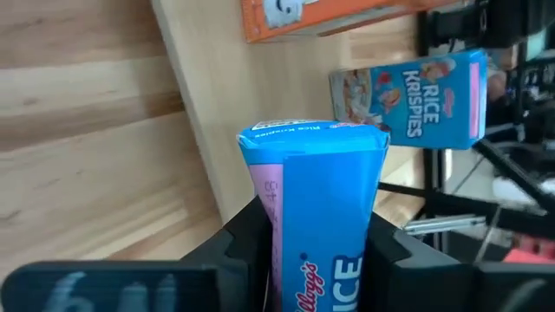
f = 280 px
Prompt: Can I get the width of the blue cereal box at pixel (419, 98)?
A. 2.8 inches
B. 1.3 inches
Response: A.

